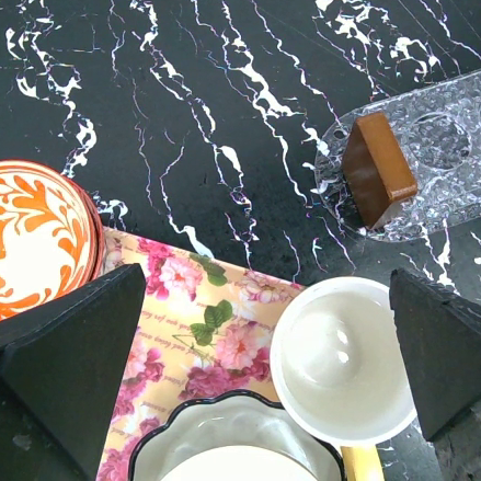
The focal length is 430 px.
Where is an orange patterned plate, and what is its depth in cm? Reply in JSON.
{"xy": [7, 239], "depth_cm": 30.4}
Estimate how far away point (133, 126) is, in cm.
36.2
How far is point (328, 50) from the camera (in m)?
0.376
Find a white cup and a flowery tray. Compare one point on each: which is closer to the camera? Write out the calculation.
White cup: pixel (338, 366), depth ≈ 28.4 cm
Flowery tray: pixel (210, 311), depth ≈ 31.8 cm
Comparison: 28.4 < 31.8
Closer: white cup
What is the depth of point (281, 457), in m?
0.225
